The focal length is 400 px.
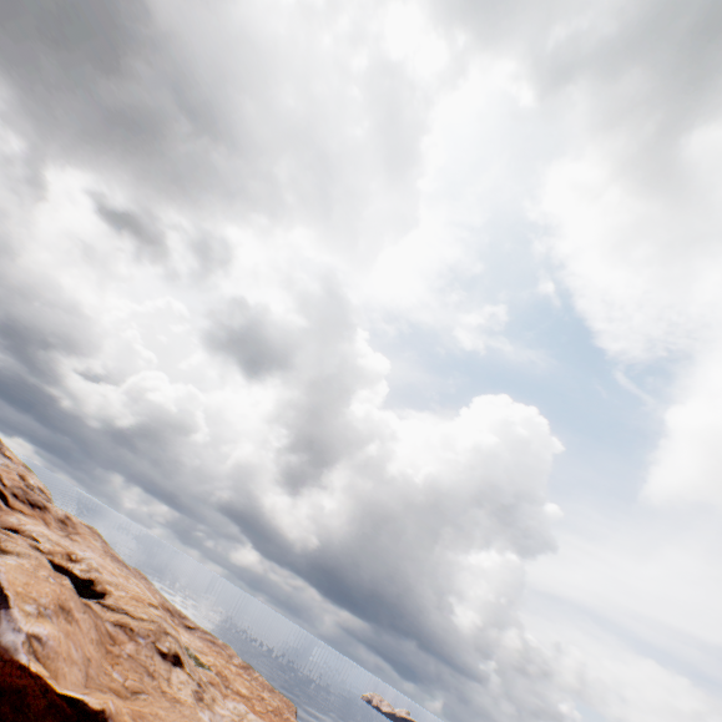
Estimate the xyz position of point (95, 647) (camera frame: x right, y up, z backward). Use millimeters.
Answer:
(-17101, -18623, -25482)

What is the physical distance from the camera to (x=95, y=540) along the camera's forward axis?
49459 mm

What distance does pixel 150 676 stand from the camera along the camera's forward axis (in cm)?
2770

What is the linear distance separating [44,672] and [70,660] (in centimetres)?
380

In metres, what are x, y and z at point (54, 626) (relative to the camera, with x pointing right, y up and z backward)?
(-17.10, -14.93, -22.16)

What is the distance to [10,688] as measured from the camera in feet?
60.7

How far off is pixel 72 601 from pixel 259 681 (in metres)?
36.5

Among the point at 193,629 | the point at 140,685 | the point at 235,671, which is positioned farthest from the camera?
the point at 193,629

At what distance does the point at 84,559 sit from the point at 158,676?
1456 centimetres

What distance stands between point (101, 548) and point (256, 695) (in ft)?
84.6

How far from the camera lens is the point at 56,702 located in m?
18.4

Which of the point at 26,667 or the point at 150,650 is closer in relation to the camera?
the point at 26,667

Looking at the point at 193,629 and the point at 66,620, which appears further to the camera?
the point at 193,629

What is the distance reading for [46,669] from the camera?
19.9 meters

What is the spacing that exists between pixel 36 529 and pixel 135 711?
2617 centimetres

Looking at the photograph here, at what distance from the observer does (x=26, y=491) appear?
4421cm

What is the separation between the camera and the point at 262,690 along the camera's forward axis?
159 feet

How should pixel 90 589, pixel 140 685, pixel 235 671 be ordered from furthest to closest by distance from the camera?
pixel 235 671 → pixel 90 589 → pixel 140 685

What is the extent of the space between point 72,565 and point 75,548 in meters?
9.72

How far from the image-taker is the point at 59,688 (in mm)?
18741

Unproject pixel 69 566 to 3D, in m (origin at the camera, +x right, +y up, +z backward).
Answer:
(-24.54, -17.50, -33.62)

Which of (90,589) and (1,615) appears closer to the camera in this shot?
(1,615)

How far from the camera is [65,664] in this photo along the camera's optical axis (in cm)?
2141
